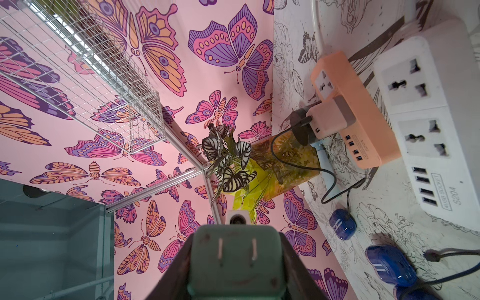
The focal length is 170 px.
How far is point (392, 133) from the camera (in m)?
0.209
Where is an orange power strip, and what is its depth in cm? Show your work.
Pixel: (358, 117)
Opposite edges: (325, 56), (382, 164)
Apparent span = √((382 − 325)² + (164 − 56)²) = 122 px
Actual span ≈ 15.2 cm
Depth = focal length × actual span ÷ apparent span = 170 × 15.2 ÷ 122 = 21.2 cm
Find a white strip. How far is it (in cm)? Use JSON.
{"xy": [429, 117], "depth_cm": 14.1}
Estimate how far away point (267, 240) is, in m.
0.077
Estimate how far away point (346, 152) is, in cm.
31.6
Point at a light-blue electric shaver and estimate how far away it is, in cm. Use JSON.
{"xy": [323, 158], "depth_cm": 38.4}
